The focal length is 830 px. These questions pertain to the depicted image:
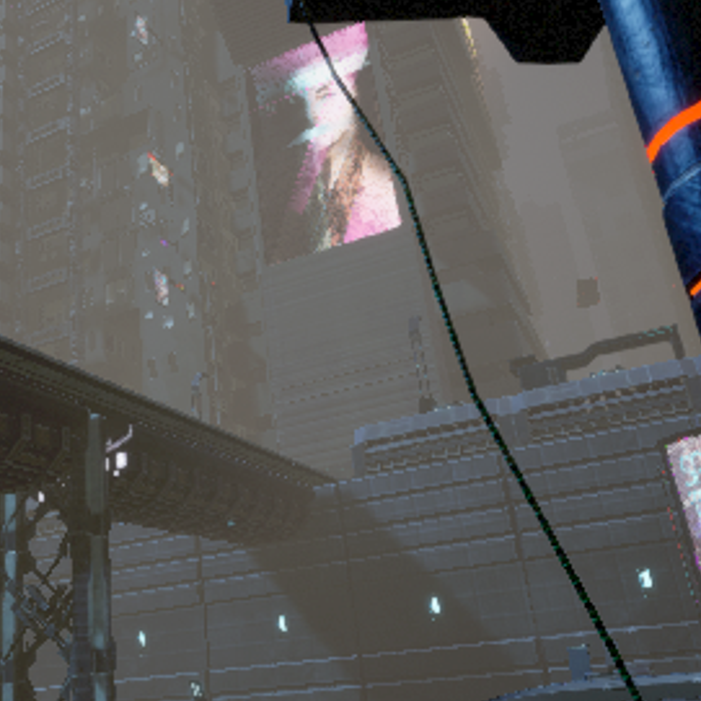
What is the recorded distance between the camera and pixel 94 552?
61.7 feet

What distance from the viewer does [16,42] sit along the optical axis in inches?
2455

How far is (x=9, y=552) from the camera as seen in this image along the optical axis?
1962cm

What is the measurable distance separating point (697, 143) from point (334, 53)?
242ft

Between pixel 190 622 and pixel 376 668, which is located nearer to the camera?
pixel 376 668

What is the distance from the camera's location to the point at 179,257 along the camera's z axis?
52168 millimetres

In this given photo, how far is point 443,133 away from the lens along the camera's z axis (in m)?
50.5

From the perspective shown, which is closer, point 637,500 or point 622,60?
point 622,60

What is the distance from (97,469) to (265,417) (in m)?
29.7

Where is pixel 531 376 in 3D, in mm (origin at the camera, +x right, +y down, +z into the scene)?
(6628, 953, 32388)

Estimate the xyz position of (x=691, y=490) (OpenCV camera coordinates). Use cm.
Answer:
(1026, 426, 2693)

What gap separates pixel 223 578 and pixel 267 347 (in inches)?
681

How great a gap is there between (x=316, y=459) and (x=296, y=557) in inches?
514

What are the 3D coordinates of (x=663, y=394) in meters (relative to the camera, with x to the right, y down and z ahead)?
(10.06, 1.42, 28.70)

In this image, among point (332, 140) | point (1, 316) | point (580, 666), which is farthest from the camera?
point (332, 140)

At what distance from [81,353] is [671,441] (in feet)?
119

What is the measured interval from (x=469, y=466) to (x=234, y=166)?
3293 centimetres

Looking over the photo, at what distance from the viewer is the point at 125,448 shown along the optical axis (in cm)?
2042

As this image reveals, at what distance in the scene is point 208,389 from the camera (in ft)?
160

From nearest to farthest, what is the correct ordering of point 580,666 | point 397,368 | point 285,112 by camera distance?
point 580,666 < point 397,368 < point 285,112

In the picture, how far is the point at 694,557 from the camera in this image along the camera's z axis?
2598 centimetres

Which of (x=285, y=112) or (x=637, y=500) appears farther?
(x=285, y=112)

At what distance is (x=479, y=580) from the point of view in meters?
28.4
